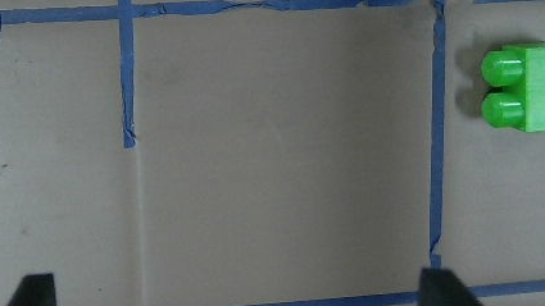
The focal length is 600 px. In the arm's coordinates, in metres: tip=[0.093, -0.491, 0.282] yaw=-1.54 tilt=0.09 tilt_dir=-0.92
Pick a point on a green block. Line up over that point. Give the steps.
Green block: at (534, 76)
Spot straight below the gripper: (177, 126)
Gap right in the image ≈ 0.258 m
Gap up in the image ≈ 0.032 m
Image right, in the arm's axes = (cos(yaw), sin(yaw)) = (cos(-1.54), sin(-1.54)) = (0.031, -1.000)
Image up, in the arm's axes = (-sin(yaw), cos(yaw)) = (1.000, 0.031)
Move = gap right × image right + gap up × image up = 0.258 × (0.031, -1.000) + 0.032 × (1.000, 0.031) = (0.040, -0.257) m
Target = tip + move = (0.093, -0.491) + (0.040, -0.257) = (0.133, -0.748) m
Length of the move = √(0.040² + (-0.257)²) = 0.260 m
Already lined up (within 0.02 m)? 0.260 ≥ 0.02, so no
